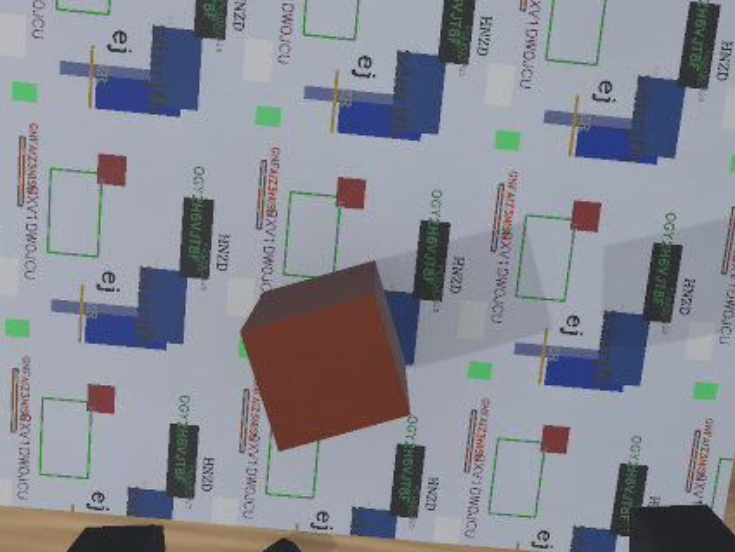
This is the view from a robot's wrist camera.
> depth of the block at (326, 356)
Tell me briefly.
Looks like 6.6 inches.
> How much distance separates the camera from the book at (307, 148)? Tell me briefly.
Looks like 7.7 inches.
> Could you check if pixel (519, 542) is closer to the camera than 5 inches?
no
> Pixel (477, 464) is how far from the camera? Tell me briefly.
I'd estimate 8.3 inches.
> What's the length of the vector from the book at (307, 148) to pixel (477, 464)? Tell me briefly.
roughly 3.3 inches
> Depth to pixel (460, 460), please. Tell me briefly.
That's 8.3 inches.
> I want to know how far pixel (621, 538) is from the camera. Tell me briefly.
It's 8.4 inches away.
> i need the depth for pixel (163, 92)
Tell me briefly.
Around 7.6 inches.
